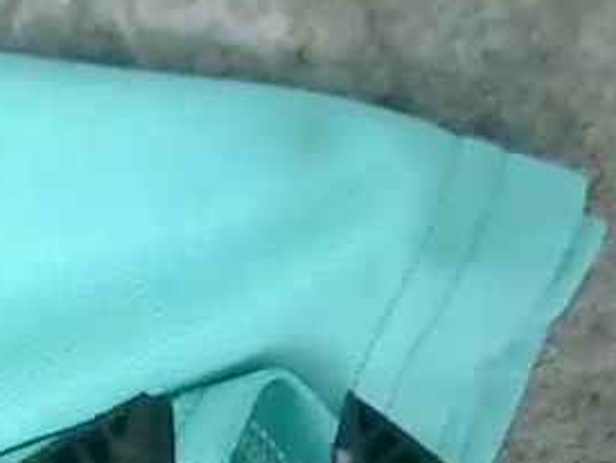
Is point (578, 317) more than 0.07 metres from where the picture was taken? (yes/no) yes
